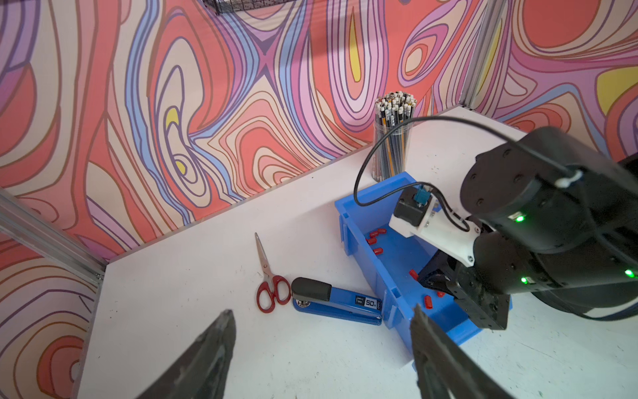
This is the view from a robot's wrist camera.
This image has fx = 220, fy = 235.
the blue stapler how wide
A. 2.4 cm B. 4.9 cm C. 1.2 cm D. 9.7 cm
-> B.
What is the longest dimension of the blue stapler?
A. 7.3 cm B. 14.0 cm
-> B.
